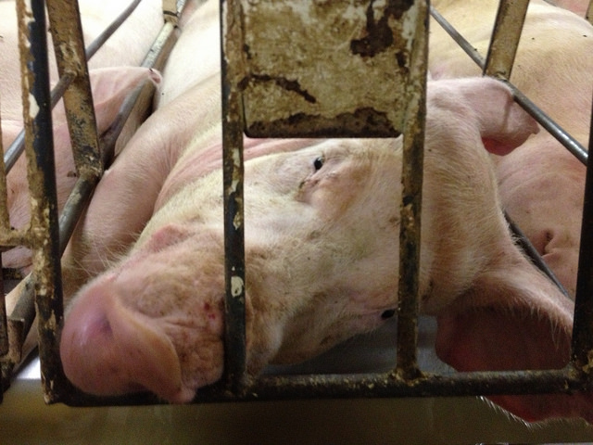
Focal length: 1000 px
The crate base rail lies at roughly 0.980 m from the camera.
